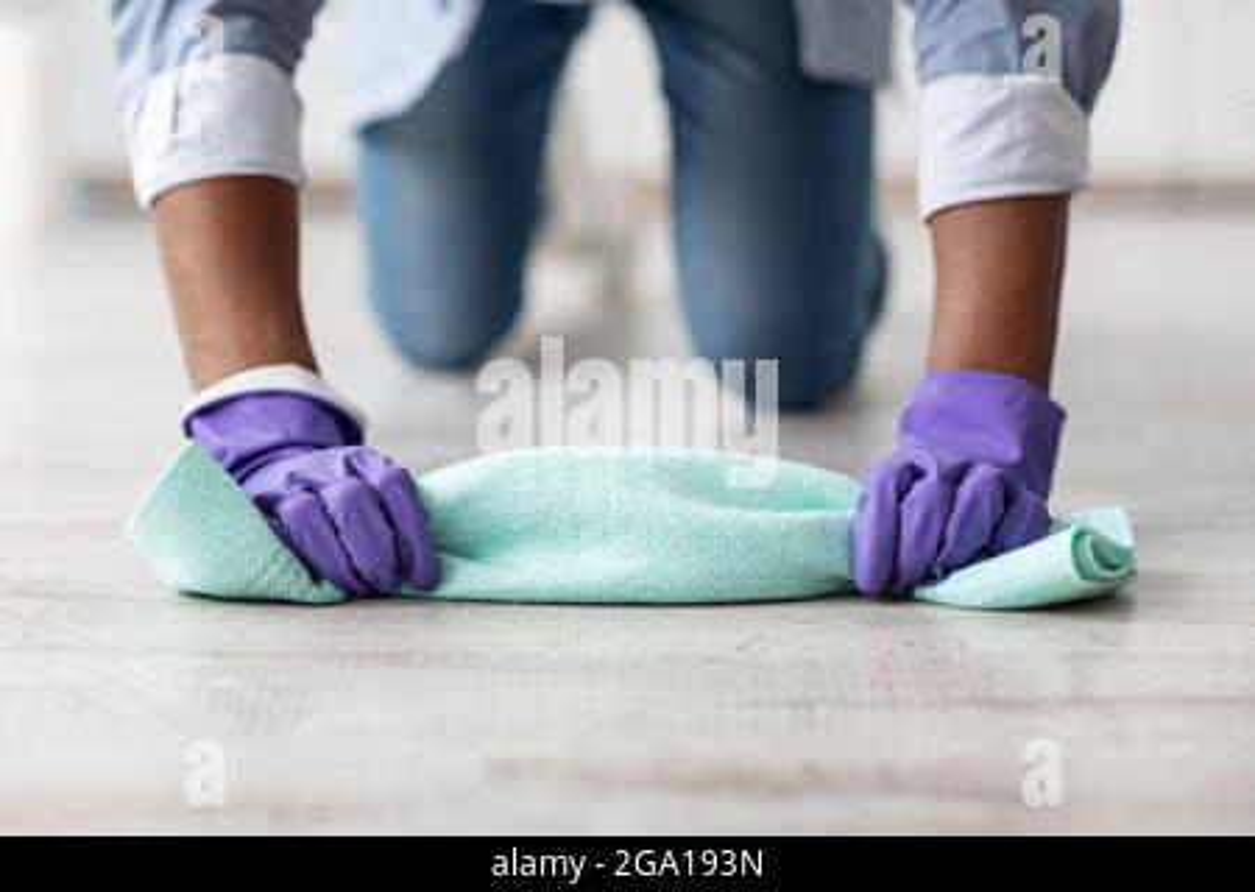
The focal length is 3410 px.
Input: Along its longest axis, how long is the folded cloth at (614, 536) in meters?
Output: Roughly 0.49 m
